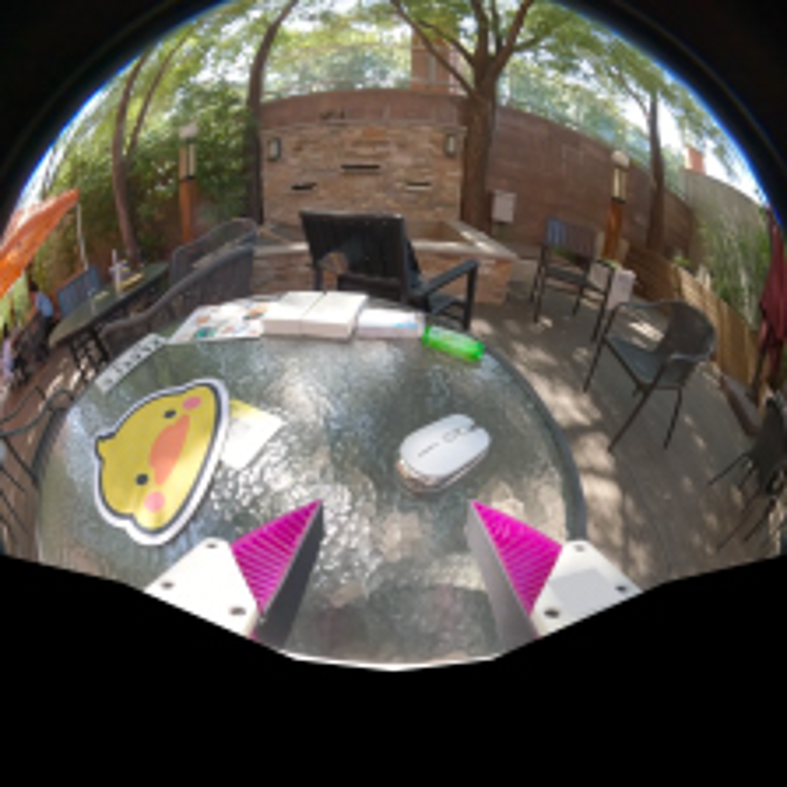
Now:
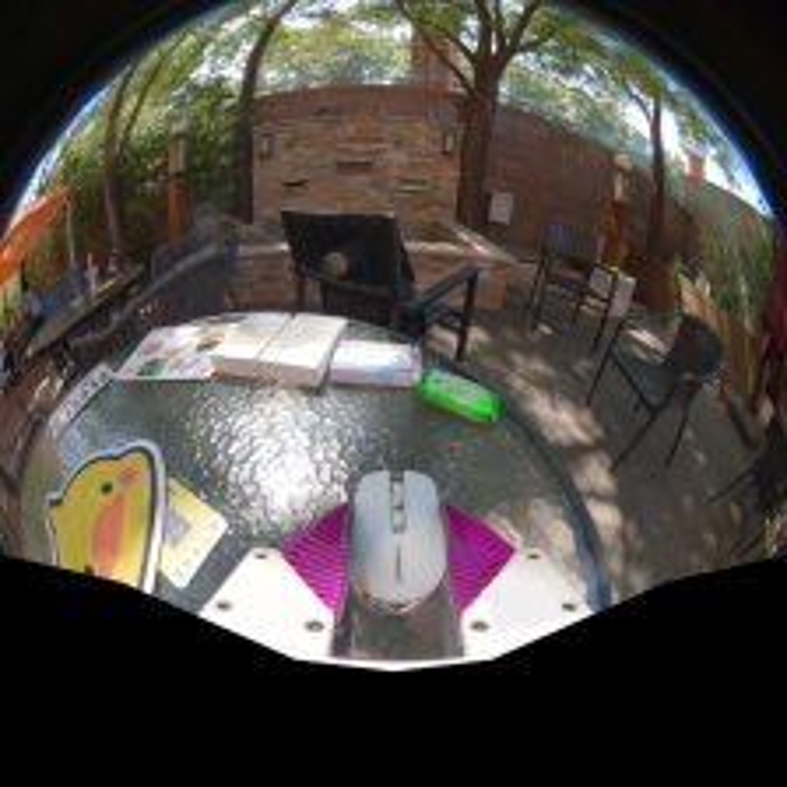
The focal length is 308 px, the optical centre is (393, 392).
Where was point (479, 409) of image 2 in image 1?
[467, 350]
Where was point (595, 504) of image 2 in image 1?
[594, 479]
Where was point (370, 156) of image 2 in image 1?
[376, 159]
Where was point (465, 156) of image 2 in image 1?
[467, 157]
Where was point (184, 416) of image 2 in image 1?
[239, 362]
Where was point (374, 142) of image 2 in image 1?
[379, 145]
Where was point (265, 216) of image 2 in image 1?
[275, 218]
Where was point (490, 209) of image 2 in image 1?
[493, 208]
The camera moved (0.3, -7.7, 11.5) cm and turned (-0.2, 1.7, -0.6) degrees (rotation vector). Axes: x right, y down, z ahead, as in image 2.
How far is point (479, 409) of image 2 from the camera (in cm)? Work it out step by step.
Same point in image 1: (467, 350)
Lens distortion: small
Corrected for the turn = (467, 350) rotated by (0.2, -1.7, 0.6) degrees = (458, 350)
Shift in y = 350 - 409 = -59 px
Pixels from centre = 350 - 392 = -42 px
Depth = (focal length · move down - pixels from centre · move ahead) / shift = (308 · (-7.7) - (-42) · 11.5) / (-59) = (-2371.6 - (-483)) / (-59) = -1888.6 / (-59) = 32.0 cm
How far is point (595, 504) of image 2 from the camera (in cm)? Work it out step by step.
Same point in image 1: (594, 479)
Lens distortion: too large to triangulate
Depth ≈ 102.6 cm
